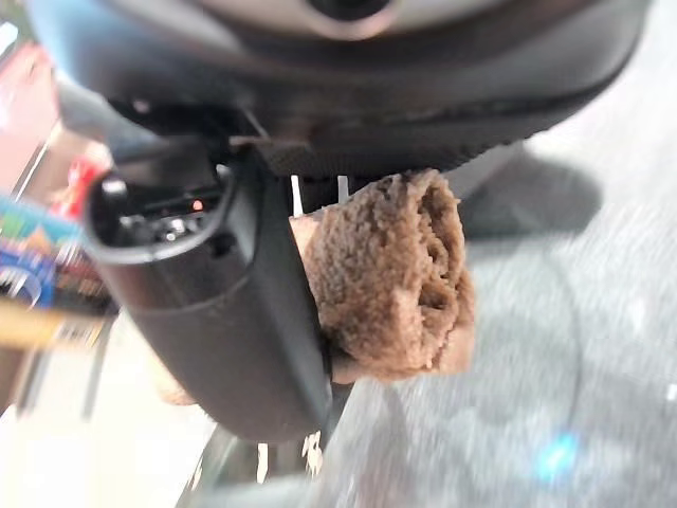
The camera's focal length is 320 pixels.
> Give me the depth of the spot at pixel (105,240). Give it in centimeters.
5.3 centimeters.
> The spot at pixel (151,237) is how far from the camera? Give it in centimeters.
5.4 centimeters from the camera.
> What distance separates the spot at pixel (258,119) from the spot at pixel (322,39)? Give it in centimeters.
Roughly 1.8 centimeters.
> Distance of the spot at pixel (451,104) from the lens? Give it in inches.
Looks like 2.1 inches.
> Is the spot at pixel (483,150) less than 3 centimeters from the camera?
no
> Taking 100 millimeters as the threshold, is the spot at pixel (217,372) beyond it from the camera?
no
